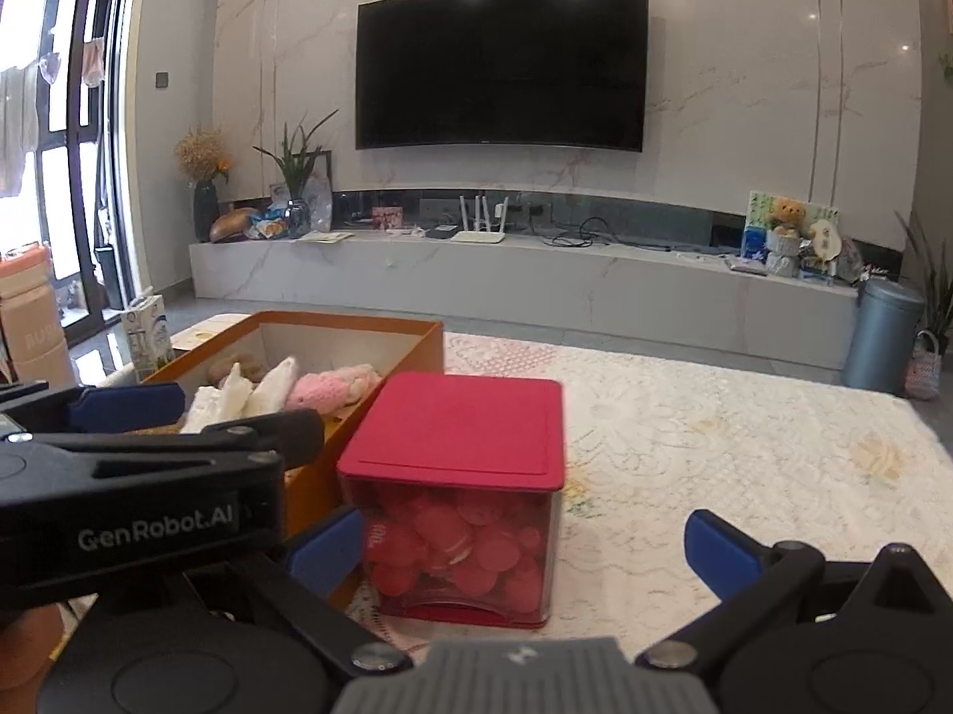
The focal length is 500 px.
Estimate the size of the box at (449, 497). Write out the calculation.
Actual size: about 16.0 cm
Opposite edges: (441, 620), (457, 375)
Size in pixels = sqrt((457 - 441)^2 + (620 - 375)^2) = 246 px
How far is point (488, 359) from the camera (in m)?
0.655
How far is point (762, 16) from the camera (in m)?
1.381
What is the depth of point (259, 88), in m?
1.998
